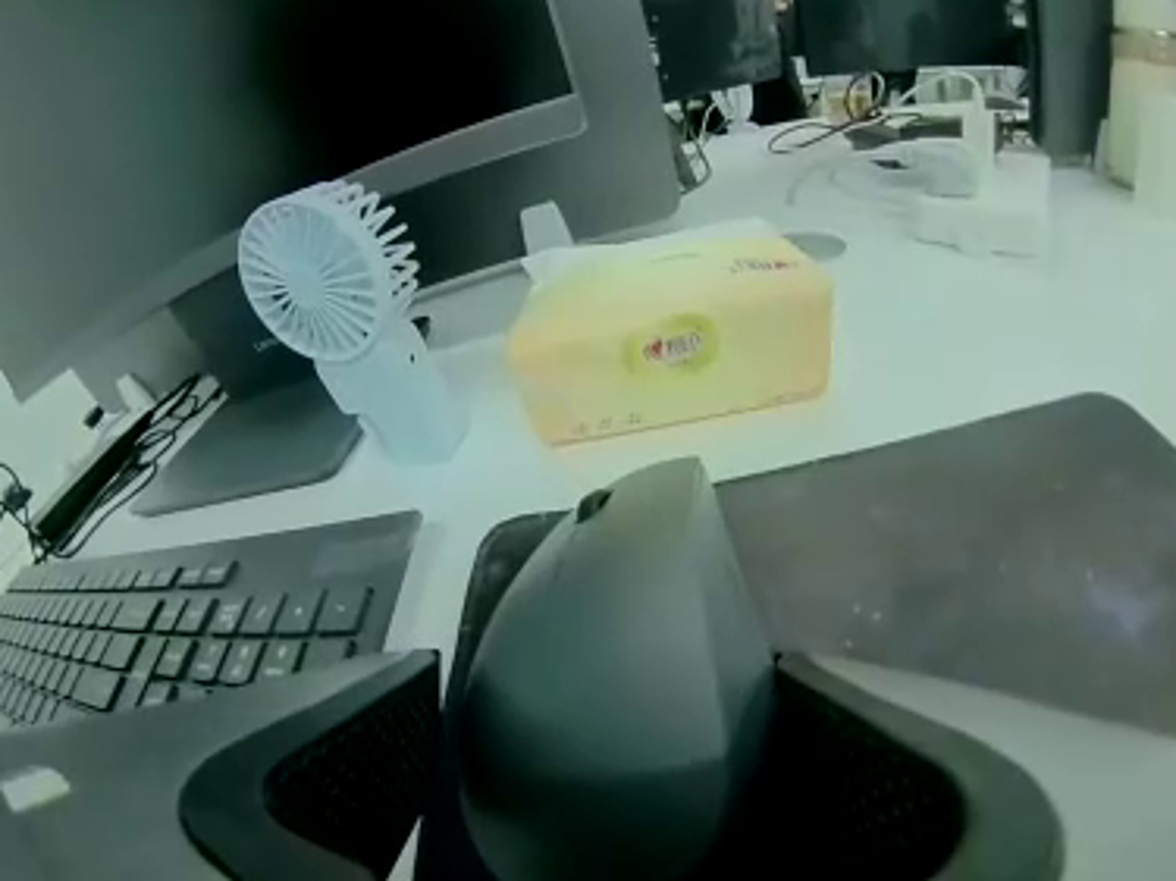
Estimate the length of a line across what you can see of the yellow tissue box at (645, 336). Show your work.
True size ≈ 11.8 cm
Endpoints: (509, 362), (829, 303)
Apparent size = √((829 − 509)² + (362 − 303)²) = 325 px
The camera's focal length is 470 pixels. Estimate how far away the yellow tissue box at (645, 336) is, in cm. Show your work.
Distance from the camera = focal length × true size ÷ apparent size = 470 × 11.8 ÷ 325 = 17.1 cm
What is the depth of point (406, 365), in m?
0.192
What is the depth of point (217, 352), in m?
0.317
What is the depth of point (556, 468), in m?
0.191
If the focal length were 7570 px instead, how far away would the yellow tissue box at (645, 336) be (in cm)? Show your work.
Distance from the camera = focal length × true size ÷ apparent size = 7570 × 11.8 ÷ 325 = 274.8 cm
